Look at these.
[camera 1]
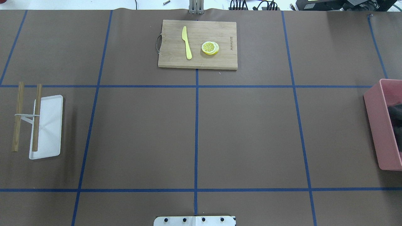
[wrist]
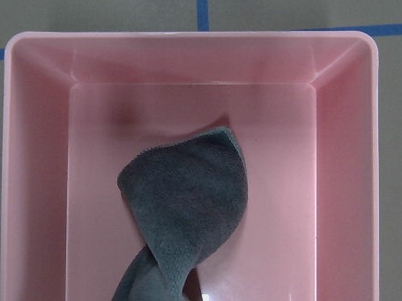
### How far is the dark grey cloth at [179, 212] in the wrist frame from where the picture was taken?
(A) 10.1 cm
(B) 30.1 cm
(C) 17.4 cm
B

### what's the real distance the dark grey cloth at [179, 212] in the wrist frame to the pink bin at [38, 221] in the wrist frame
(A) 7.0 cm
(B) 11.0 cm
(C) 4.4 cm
B

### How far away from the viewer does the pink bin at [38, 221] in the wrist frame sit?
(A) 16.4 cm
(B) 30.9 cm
B

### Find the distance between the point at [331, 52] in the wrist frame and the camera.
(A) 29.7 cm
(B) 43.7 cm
A

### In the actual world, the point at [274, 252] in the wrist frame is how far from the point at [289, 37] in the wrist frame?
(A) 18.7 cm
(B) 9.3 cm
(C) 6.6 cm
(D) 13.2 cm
A

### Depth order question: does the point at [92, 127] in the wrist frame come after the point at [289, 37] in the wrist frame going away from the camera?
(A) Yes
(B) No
A

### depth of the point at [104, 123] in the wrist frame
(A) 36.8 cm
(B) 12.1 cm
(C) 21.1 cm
A

